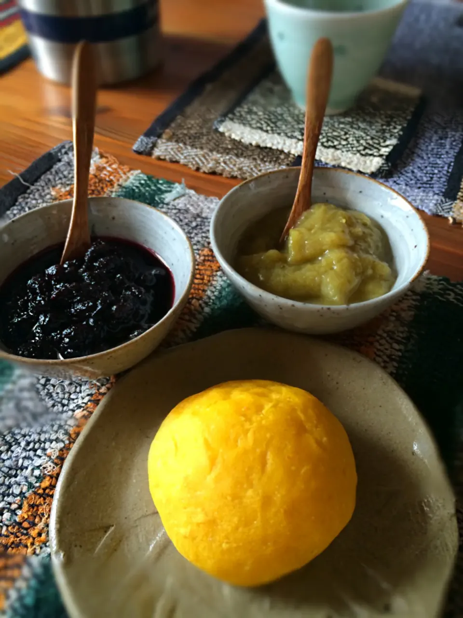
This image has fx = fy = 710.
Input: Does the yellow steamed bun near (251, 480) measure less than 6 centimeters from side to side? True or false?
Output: false
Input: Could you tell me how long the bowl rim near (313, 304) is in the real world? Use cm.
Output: Maybe 10.3 centimeters.
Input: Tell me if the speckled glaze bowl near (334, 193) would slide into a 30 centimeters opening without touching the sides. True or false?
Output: true
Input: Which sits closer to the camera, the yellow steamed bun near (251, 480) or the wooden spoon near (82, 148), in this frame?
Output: That's the yellow steamed bun.
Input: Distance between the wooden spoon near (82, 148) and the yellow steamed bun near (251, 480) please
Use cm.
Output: My estimate is 18.0 centimeters.
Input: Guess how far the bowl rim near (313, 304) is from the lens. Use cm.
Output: The bowl rim near (313, 304) sits about 33.1 centimeters away.
